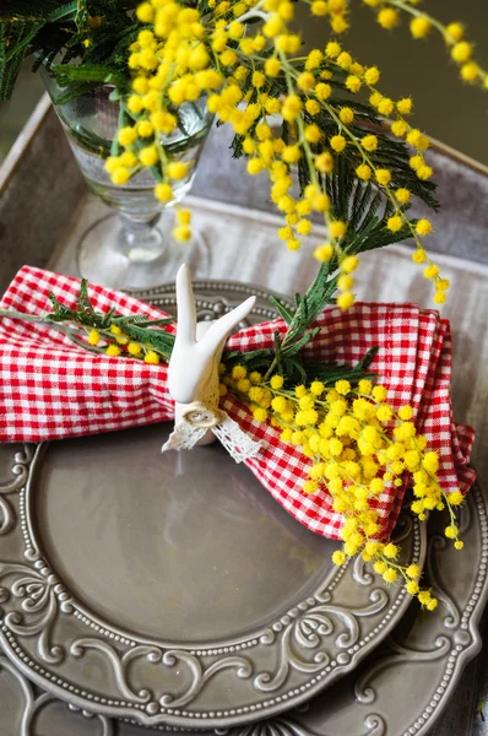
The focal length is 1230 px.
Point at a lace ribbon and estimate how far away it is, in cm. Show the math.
Location: (221, 432)
Edges: (171, 433), (260, 443)
Apparent size = √((260 − 171)² + (443 − 433)²) = 90 px
True size ≈ 4.3 cm
Depth = focal length × true size ÷ apparent size = 1230 × 4.3 ÷ 90 = 58.8 cm
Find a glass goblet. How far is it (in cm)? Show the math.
Location: (133, 201)
Edges: (98, 86), (157, 282)
Apparent size = √((157 − 98)² + (282 − 86)²) = 205 px
True size ≈ 11.8 cm
Depth = focal length × true size ÷ apparent size = 1230 × 11.8 ÷ 205 = 70.8 cm
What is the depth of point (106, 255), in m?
0.751
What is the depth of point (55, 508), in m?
0.607
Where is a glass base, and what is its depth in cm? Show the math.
Location: (139, 254)
Edges: (77, 253), (210, 254)
Apparent size = √((210 − 77)² + (254 − 253)²) = 133 px
True size ≈ 8.1 cm
Depth = focal length × true size ÷ apparent size = 1230 × 8.1 ÷ 133 = 74.9 cm
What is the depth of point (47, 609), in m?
0.576
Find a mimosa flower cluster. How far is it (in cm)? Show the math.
Location: (353, 459)
Edges: (243, 366), (437, 604)
Apparent size = √((437 − 243)² + (604 − 366)²) = 307 px
True size ≈ 14.1 cm
Depth = focal length × true size ÷ apparent size = 1230 × 14.1 ÷ 307 = 56.5 cm
